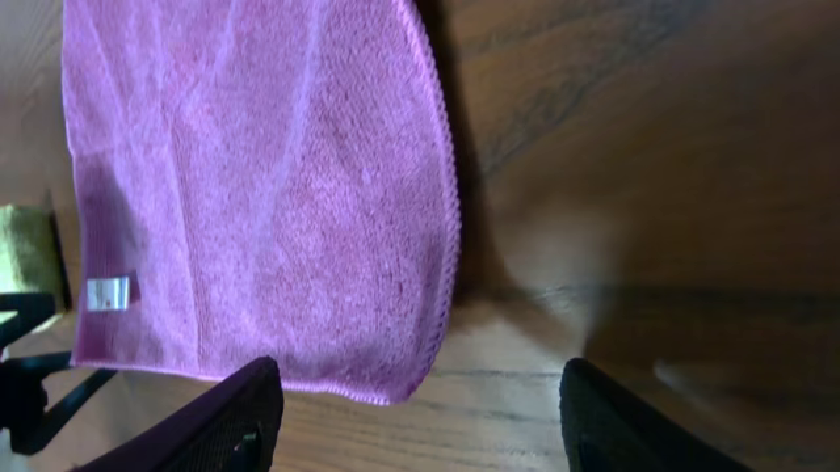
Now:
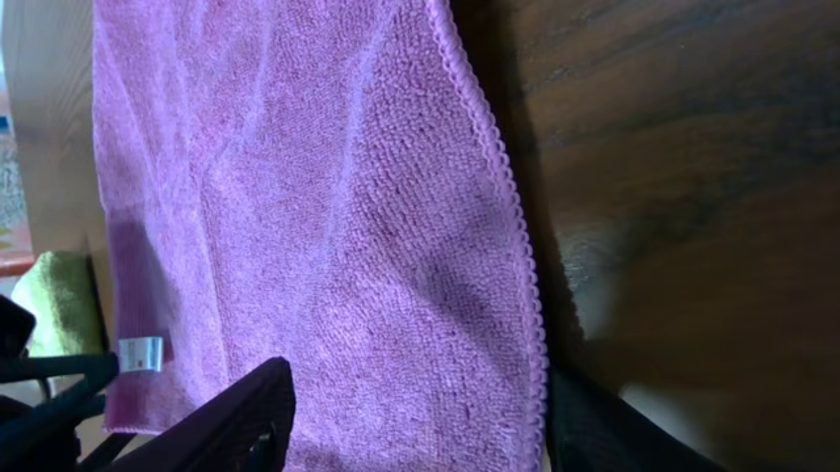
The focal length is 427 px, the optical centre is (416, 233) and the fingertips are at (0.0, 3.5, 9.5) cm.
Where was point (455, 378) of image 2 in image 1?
[392, 260]
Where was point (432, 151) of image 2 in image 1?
[375, 60]
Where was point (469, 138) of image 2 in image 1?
[404, 46]
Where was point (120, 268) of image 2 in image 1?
[87, 212]
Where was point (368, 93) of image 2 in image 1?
[323, 11]
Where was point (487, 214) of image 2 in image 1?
[418, 112]
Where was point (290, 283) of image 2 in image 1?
[254, 203]
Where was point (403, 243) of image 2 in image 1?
[351, 145]
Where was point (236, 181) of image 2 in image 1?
[207, 114]
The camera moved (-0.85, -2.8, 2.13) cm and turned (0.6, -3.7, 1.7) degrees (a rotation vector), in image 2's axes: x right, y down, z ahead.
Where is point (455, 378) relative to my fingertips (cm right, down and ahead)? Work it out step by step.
In image 1: (392, 260)
Lens distortion: small
With the camera's turn undone = (392, 260) rotated by (-0.6, 3.7, -1.7) degrees = (420, 265)
Shift in y = 265 - 378 = -113 px
Pixels from centre = 265 - 233 = 32 px
Depth = (focal length × move down - pixels from centre × move ahead) / shift = (427 × (-2.8) - 32 × 2.13) / (-113) = (-1195.6 - 68.16) / (-113) = -1263.76 / (-113) = 11.2 cm
Right of the camera = (x - centre x) × depth / focal length = (455 - 416) × 11.2 / 427 = 1.0 cm
Down from the camera = (y - centre y) × depth / focal length = (378 - 233) × 11.2 / 427 = 3.8 cm
Offset = (right, down, depth) - fingertips = (1.0, 3.8, 11.2) - (0.0, 3.5, 9.5) = (1.0, 0.3, 1.7) cm
Is that point where the fingertips would close? maybe
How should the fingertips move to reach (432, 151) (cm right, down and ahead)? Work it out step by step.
In image 1: (375, 60)
Lens distortion: small
With the camera's turn undone = (375, 60) rotated by (-0.6, 3.7, -1.7) degrees = (398, 67)
Shift in y = 67 - 151 = -84 px
Pixels from centre = 67 - 233 = -166 px
Depth = (focal length × move down - pixels from centre × move ahead) / shift = (427 × (-2.8) - (-166) × 2.13) / (-84) = (-1195.6 - (-353.58)) / (-84) = -842.02 / (-84) = 10.0 cm
Right of the camera = (x - centre x) × depth / focal length = (432 - 416) × 10.0 / 427 = 0.4 cm
Down from the camera = (y - centre y) × depth / focal length = (151 - 233) × 10.0 / 427 = -1.9 cm
Offset = (right, down, depth) - fingertips = (0.4, -1.9, 10.0) - (0.0, 3.5, 9.5) = (0.4, -5.4, 0.5) cm
Is that point where the fingertips would close? no
